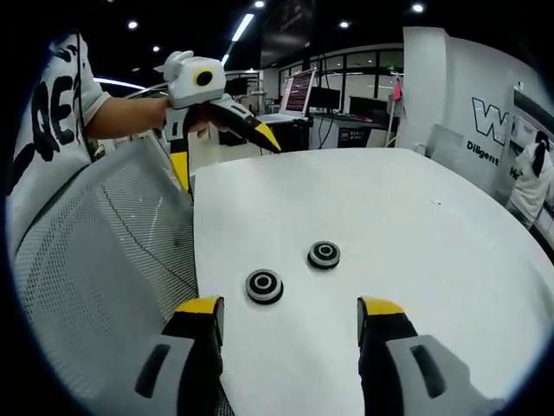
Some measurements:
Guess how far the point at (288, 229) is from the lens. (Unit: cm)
about 30.5 centimeters

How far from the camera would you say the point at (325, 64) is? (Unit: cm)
about 331.1 centimeters

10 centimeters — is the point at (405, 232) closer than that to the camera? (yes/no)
no

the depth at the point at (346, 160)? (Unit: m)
about 0.605 meters

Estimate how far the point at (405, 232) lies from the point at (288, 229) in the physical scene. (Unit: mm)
about 223 millimeters

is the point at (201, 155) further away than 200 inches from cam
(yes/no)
no

